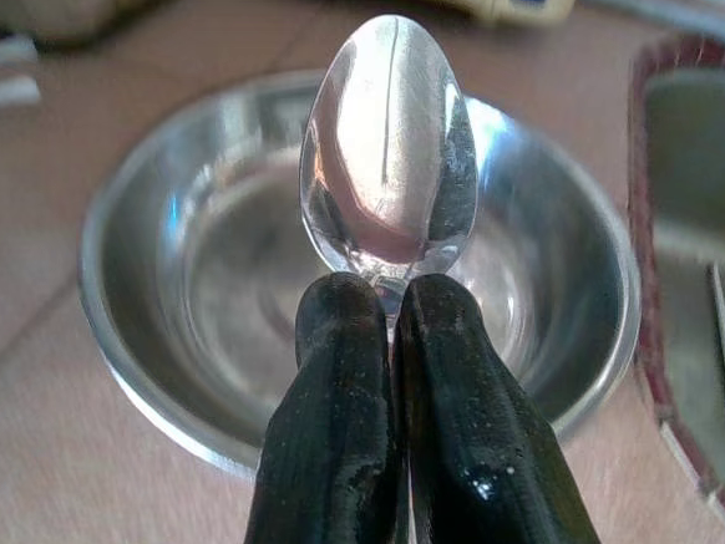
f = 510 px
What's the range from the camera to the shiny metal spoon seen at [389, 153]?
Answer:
12.2 cm.
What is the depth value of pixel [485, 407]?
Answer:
6.2 cm.
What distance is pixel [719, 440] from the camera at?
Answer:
33.7 cm.
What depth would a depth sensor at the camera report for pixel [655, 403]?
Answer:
16.3 cm.
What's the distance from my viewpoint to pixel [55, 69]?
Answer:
24.0 cm.
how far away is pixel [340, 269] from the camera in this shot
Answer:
13.2 cm.
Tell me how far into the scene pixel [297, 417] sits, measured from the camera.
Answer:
6.2 cm.
